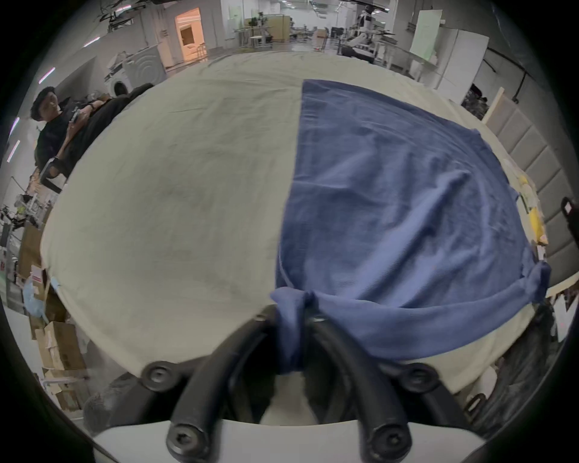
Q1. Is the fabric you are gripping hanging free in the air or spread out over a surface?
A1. Most of it is spread out over the surface in front of you.

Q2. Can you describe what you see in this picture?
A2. A dark gripper holds the edge of a piece of blue fabric laid on a pale, cloth-covered surface, with a person seated at the left and a cluttered room behind.

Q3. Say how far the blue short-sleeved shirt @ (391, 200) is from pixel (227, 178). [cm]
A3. 16.1 centimetres

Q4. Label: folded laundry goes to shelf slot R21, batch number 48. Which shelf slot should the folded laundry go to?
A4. Shelf slot R21

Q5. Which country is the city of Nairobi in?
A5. Nairobi is in Kenya.

